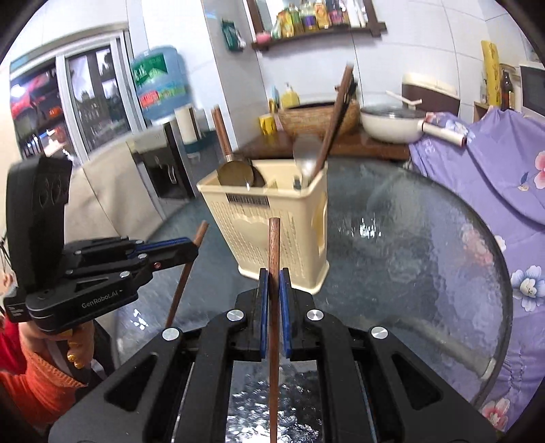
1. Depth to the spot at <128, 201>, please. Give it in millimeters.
Roughly 974 millimeters.
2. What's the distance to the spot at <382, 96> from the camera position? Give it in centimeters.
Roughly 88.1 centimeters.
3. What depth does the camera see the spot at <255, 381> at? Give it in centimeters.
Roughly 18.2 centimeters.
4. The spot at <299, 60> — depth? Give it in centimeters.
Roughly 94.5 centimeters.
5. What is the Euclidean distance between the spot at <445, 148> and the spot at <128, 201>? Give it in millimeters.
Roughly 1489 millimeters.
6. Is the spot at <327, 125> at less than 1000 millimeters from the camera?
Yes.
